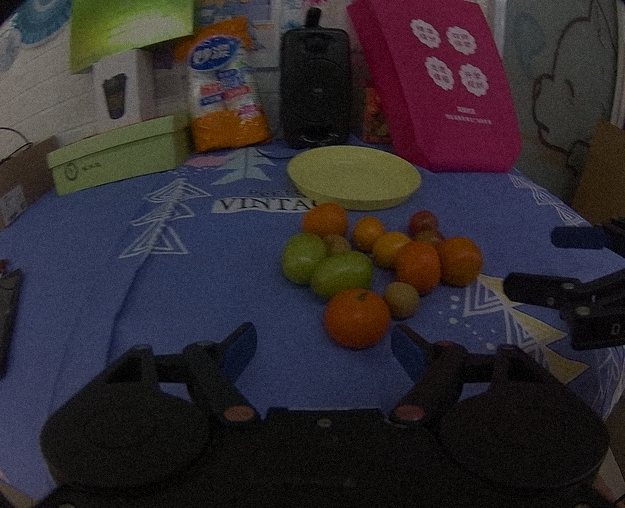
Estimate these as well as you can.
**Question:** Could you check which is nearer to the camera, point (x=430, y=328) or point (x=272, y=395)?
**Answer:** I'd say point (x=272, y=395).

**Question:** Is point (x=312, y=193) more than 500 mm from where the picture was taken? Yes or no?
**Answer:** No.

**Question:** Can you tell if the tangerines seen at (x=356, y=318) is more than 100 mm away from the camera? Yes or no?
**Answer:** Yes.

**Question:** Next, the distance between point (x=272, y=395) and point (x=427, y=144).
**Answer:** About 419 mm apart.

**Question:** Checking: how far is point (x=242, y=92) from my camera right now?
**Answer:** Maybe 462 mm.

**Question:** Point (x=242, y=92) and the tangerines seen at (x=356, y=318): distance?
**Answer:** Around 479 mm.

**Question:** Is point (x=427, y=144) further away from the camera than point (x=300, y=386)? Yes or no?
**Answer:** Yes.

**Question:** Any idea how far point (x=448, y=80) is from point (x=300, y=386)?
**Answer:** Roughly 550 mm.

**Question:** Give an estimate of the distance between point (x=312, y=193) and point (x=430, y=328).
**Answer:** About 216 mm.

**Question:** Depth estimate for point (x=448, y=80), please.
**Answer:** It's roughly 434 mm from the lens.

